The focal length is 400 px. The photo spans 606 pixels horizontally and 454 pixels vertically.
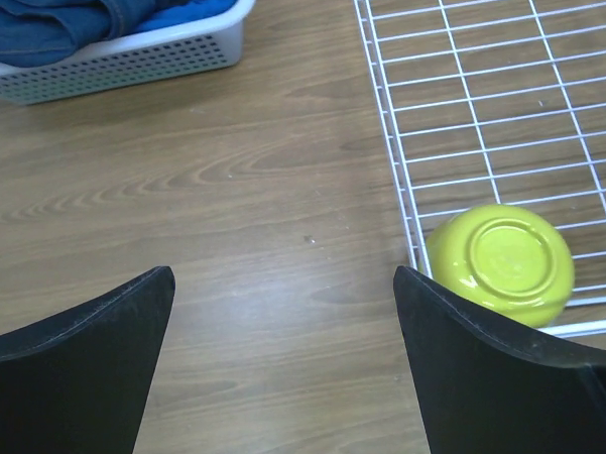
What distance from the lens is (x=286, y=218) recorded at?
0.40 m

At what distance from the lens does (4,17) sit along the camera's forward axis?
336 mm

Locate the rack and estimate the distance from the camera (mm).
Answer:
[478, 102], 414 mm

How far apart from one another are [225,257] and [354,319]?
0.14m

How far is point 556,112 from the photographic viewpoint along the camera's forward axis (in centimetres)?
40.2

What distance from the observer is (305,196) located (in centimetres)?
40.4

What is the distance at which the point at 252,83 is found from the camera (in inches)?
17.46

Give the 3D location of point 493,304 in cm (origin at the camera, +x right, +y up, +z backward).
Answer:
(13.1, -5.3, -27.2)

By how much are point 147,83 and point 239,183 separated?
6.77 inches

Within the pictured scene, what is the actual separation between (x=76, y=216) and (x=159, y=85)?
175 millimetres

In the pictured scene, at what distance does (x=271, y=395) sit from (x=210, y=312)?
0.10 m

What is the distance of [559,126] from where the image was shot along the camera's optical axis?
399 mm

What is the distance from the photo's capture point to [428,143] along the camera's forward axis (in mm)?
407

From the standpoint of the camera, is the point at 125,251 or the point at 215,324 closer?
the point at 215,324

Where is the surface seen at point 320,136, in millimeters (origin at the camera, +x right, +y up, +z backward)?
(18, 96, -420)

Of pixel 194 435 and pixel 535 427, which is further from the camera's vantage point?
pixel 194 435

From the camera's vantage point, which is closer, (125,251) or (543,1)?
(125,251)

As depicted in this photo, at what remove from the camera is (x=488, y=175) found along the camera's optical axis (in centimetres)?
39.3
